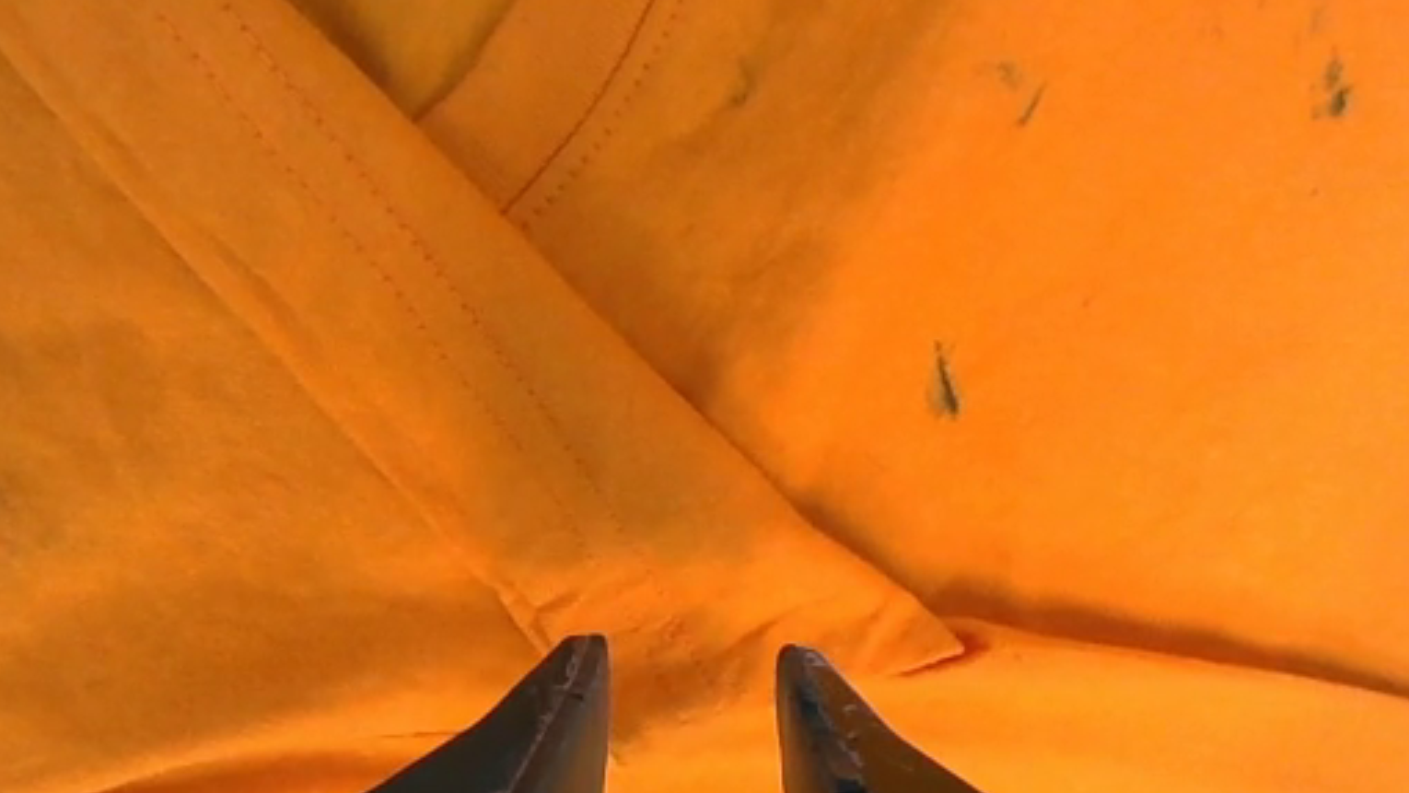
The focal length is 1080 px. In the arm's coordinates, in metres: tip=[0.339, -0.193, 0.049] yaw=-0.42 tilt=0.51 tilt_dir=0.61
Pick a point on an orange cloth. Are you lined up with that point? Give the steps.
Orange cloth: pixel (998, 283)
Going straight down, the gripper lands at: (650, 587)
Error right in the picture ≈ 0.061 m
Error up in the picture ≈ 0.045 m
Picture right, in the arm's axes = (cos(yaw), sin(yaw)) = (cos(-0.42), sin(-0.42)) = (0.913, -0.408)
Picture up, in the arm's axes = (-sin(yaw), cos(yaw)) = (0.408, 0.913)
Move = error right × picture right + error up × picture up = 0.061 × (0.913, -0.408) + 0.045 × (0.408, 0.913) = (0.074, 0.016) m
Target = tip + move = (0.339, -0.193) + (0.074, 0.016) = (0.413, -0.177) m
Length of the move = √(0.074² + 0.016²) = 0.076 m
Lined up (within 0.02 m)? 0.076 ≥ 0.02, so no
